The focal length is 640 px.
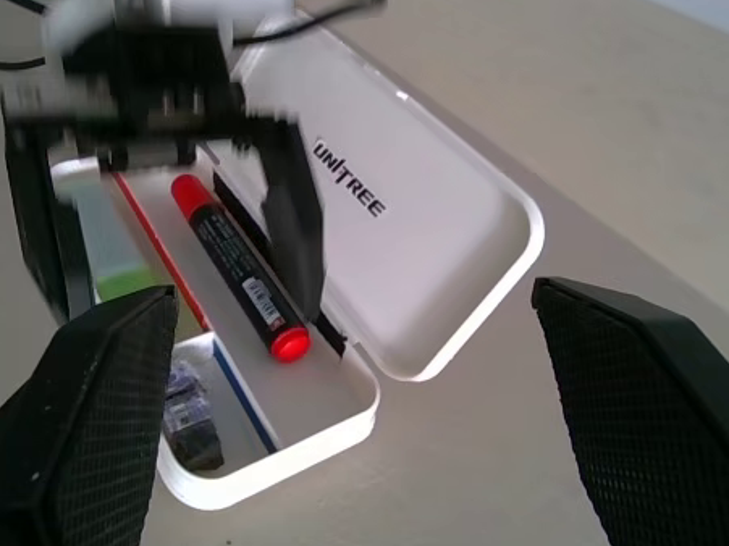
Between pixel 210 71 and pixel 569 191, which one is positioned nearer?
pixel 210 71

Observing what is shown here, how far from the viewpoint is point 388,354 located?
0.868 feet

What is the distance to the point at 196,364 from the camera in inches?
10.57

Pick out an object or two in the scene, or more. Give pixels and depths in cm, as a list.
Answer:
- white pencil case (438, 233): 25.7 cm
- red marker (235, 267): 29.3 cm
- light green marker (126, 257): 29.1 cm

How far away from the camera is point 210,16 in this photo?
150 mm

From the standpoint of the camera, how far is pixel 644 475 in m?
0.076

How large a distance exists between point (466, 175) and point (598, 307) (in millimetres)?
169

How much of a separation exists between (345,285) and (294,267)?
0.048m

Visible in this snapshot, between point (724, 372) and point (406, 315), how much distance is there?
192mm

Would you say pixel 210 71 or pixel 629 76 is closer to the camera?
pixel 210 71

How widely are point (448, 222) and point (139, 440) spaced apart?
0.189m

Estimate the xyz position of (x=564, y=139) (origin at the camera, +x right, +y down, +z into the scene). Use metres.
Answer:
(0.148, -0.099, 0.482)

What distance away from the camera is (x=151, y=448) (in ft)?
0.288

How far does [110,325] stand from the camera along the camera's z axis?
0.077 meters

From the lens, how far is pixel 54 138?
188mm

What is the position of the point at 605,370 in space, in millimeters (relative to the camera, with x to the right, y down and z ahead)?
(31, 13, 85)

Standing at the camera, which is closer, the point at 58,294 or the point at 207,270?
the point at 58,294

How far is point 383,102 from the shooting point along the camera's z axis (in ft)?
0.914
